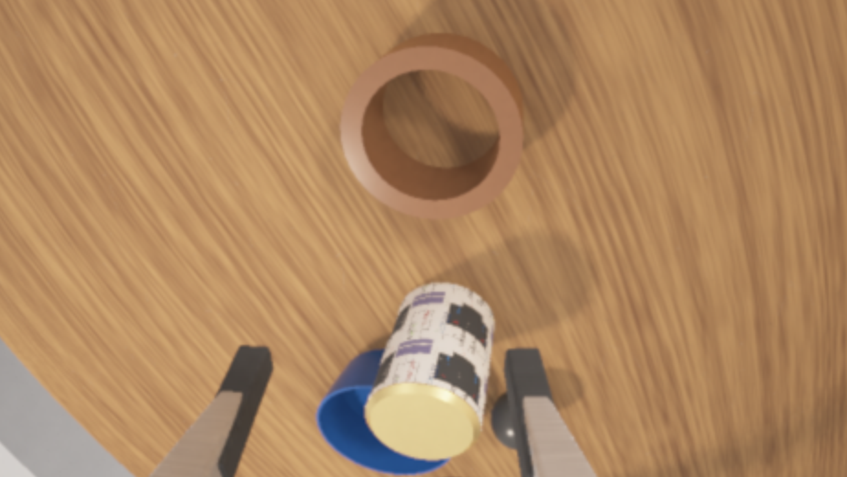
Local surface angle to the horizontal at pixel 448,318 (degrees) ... 90°
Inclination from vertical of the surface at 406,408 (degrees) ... 90°
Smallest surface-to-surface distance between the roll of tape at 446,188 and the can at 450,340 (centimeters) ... 7.6 cm
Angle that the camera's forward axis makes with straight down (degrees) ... 33°
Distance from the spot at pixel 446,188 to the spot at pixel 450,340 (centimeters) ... 9.7 cm
